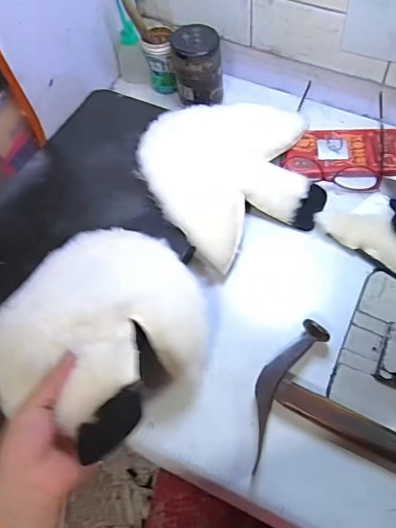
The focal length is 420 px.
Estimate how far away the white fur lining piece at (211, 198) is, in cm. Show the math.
Endpoints: (147, 184), (312, 184)
True size ≈ 20.8 cm
Size in the image = 312 - 147 = 165 px
Depth = focal length · true size / size in the image = 420 · 20.8 / 165 = 52.9 cm
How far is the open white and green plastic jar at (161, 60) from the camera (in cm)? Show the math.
Endpoints: (155, 26), (161, 94)
True size ≈ 9.7 cm
Size in the image = √((161 - 155)² + (94 - 26)²) = 68 px
Depth = focal length · true size / size in the image = 420 · 9.7 / 68 = 59.9 cm
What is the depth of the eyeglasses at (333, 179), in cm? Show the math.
Endpoints: (379, 92), (379, 188)
True size ≈ 12.7 cm
Size in the image = 188 - 92 = 96 px
Depth = focal length · true size / size in the image = 420 · 12.7 / 96 = 55.6 cm
